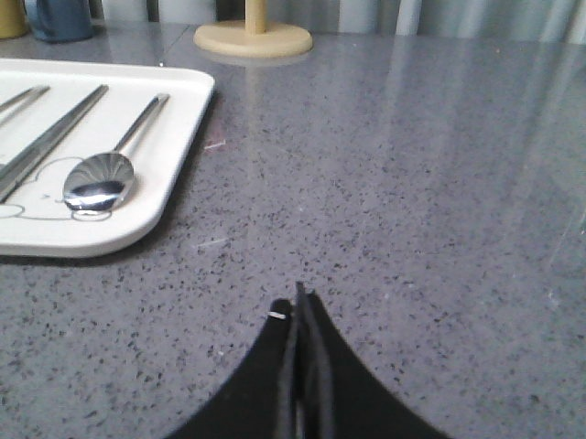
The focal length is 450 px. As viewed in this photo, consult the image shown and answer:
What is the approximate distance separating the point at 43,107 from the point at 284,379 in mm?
361

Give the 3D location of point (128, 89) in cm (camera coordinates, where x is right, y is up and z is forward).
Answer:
(-14.4, 10.7, 40.4)

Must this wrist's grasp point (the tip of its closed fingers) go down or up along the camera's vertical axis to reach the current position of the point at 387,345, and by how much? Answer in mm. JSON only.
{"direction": "down", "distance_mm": 23}

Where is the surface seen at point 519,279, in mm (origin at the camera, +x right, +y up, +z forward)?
(111, -34, 220)

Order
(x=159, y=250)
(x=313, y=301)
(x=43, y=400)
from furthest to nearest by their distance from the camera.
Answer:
1. (x=159, y=250)
2. (x=43, y=400)
3. (x=313, y=301)

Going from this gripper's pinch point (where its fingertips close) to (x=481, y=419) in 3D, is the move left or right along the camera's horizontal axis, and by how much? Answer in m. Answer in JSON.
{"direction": "right", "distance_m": 0.063}

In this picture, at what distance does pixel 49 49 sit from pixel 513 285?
20.12 inches

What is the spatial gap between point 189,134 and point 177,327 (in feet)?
0.512

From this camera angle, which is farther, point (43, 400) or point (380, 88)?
point (380, 88)

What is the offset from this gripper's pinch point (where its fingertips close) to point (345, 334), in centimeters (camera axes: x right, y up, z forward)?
(2.0, -2.0, 6.9)

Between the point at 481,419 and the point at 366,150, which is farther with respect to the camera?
the point at 366,150

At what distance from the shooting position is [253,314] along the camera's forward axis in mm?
192

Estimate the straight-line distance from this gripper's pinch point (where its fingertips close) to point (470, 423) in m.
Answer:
0.082

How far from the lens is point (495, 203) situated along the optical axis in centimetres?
27.7

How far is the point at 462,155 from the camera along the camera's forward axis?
331mm

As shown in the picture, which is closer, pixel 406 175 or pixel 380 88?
pixel 406 175

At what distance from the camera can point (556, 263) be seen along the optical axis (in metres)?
0.231

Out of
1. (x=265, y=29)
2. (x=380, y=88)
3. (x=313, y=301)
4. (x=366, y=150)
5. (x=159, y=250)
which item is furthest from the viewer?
(x=265, y=29)

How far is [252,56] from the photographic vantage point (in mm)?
516

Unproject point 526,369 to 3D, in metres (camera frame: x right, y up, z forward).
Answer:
(0.092, -0.062, 0.176)

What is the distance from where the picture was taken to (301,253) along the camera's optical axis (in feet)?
0.744

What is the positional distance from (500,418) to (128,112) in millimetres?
323

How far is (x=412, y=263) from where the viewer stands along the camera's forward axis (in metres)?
0.225

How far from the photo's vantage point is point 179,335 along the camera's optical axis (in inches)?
7.11

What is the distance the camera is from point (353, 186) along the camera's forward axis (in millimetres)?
285

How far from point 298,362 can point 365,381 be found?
1.9 cm

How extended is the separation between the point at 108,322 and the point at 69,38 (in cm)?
46.0
